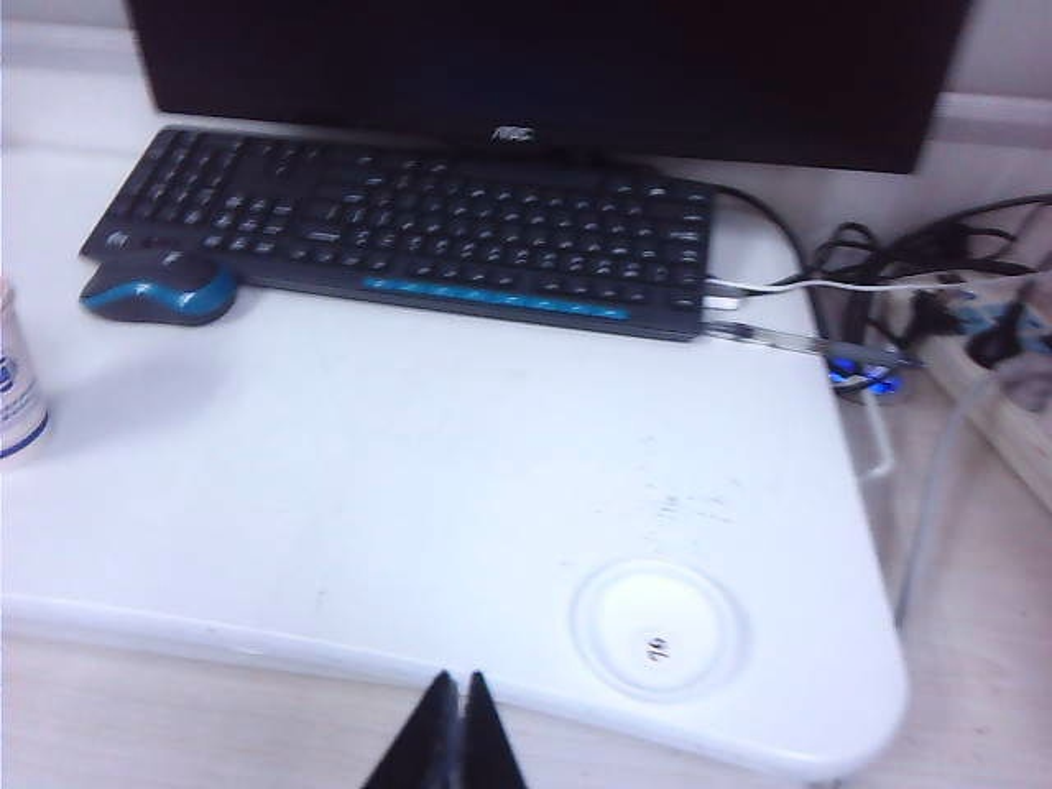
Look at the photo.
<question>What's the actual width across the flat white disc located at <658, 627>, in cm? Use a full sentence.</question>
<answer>Side to side, the width of the flat white disc located at <658, 627> is about 7.6 cm.</answer>
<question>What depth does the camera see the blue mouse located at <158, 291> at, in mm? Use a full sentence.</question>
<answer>The camera sees the blue mouse located at <158, 291> at a depth of 472 mm.</answer>
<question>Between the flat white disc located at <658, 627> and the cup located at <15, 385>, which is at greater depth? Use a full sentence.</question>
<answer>Of the flat white disc located at <658, 627> and the cup located at <15, 385>, the camera is farther from the cup.</answer>
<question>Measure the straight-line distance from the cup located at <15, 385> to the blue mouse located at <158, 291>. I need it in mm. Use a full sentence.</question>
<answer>Measured in 3D, the distance from the cup located at <15, 385> to the blue mouse located at <158, 291> is 114 mm.</answer>
